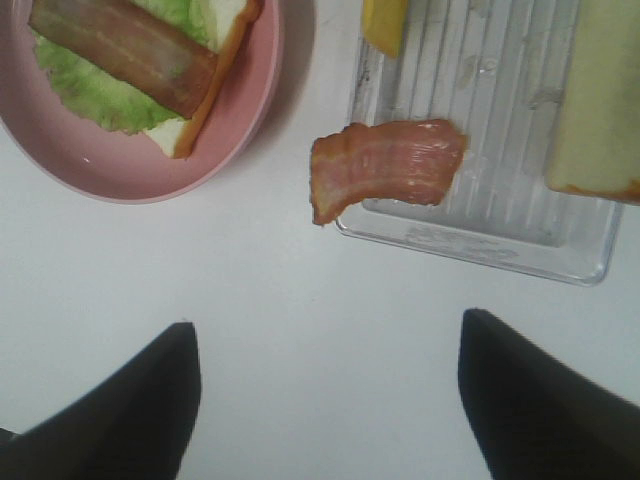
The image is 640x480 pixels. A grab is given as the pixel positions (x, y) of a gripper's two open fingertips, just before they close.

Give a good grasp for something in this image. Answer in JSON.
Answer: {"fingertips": [[339, 117], [348, 231]]}

